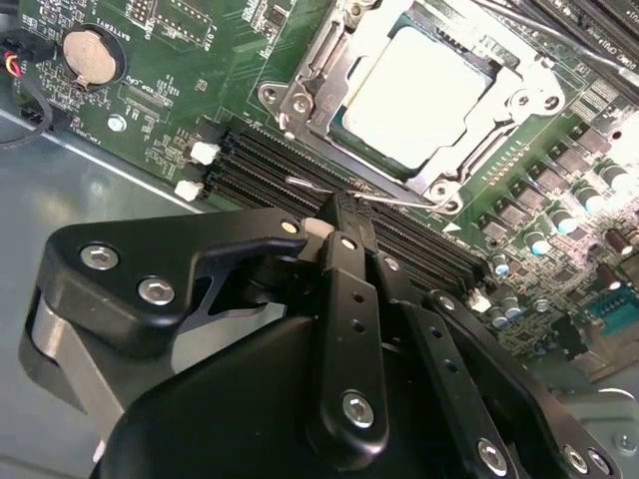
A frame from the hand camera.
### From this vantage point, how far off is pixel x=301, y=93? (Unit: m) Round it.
About 0.15 metres

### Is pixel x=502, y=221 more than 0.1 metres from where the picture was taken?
Yes

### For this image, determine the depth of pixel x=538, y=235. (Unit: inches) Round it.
About 7 inches

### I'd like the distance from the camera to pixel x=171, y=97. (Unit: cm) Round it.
About 16 centimetres

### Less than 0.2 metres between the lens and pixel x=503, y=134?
Yes

